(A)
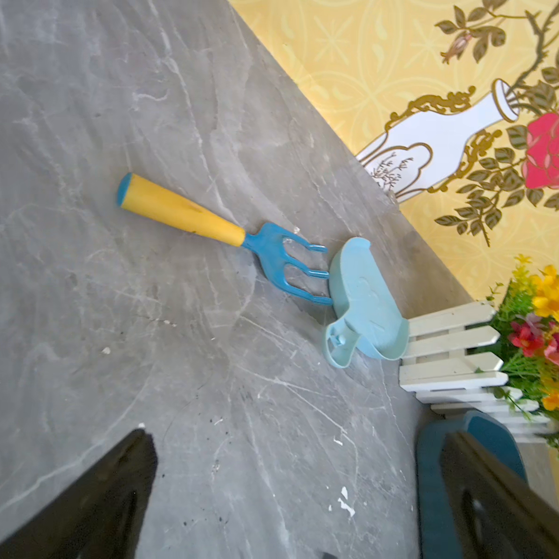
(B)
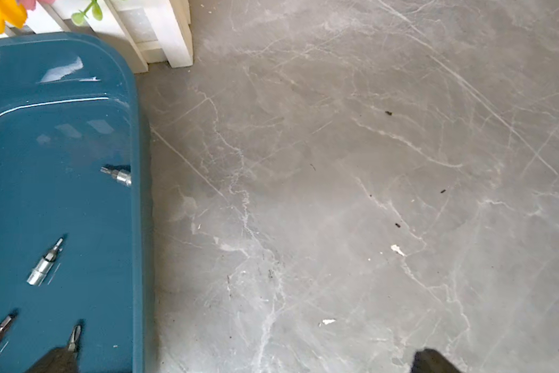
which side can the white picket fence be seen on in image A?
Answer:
right
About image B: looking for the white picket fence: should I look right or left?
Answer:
left
